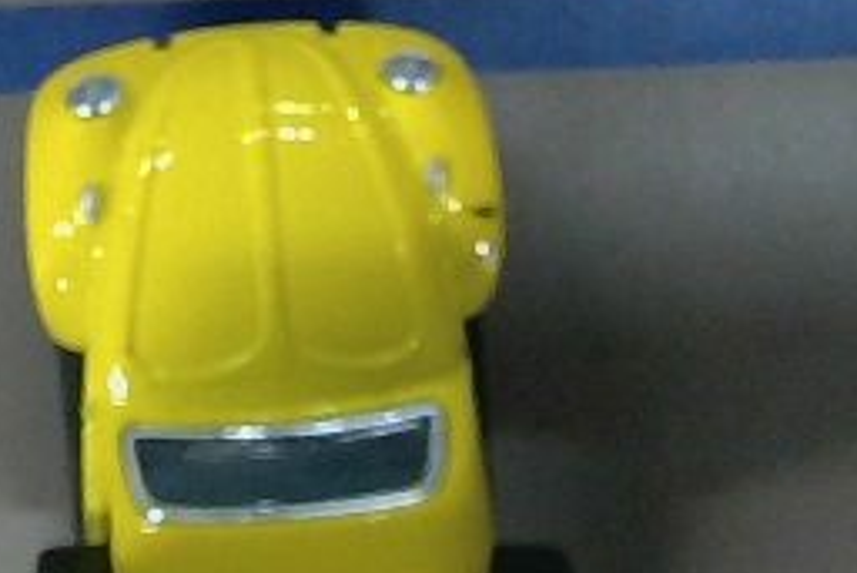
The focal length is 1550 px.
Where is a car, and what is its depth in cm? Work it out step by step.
Pixel: (276, 403)
Endpoints: (77, 451), (478, 443)
Apparent size = √((478 - 77)² + (451 - 443)²) = 401 px
Real size ≈ 3.9 cm
Distance from the camera = focal length × real size / apparent size = 1550 × 3.9 / 401 = 15.1 cm
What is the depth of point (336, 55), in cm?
16.1
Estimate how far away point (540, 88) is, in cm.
18.1
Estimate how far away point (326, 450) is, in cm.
14.8
